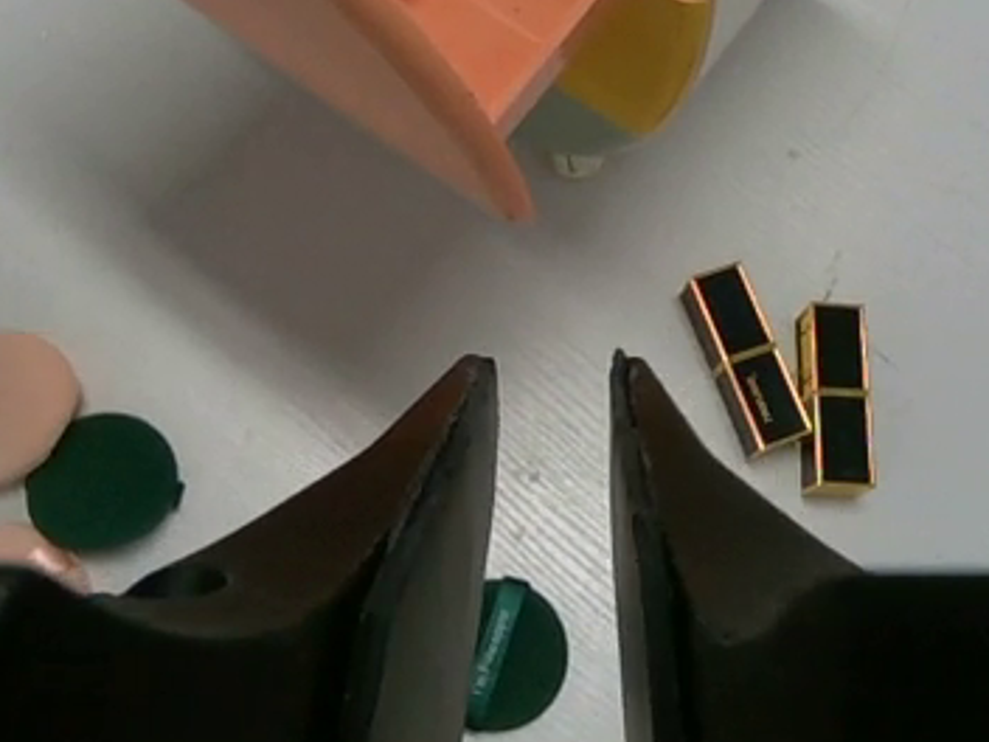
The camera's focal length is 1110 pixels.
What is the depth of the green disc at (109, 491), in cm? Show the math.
Real size ≈ 4.8 cm
Edge pixels: (59, 441), (150, 533)
Size in the image = sqrt((150 - 59)^2 + (533 - 441)^2) = 129 px
Depth = focal length * real size / size in the image = 1110 * 4.8 / 129 = 41.3 cm
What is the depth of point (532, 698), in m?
0.390
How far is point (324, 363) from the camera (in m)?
0.429
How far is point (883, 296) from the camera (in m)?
0.472
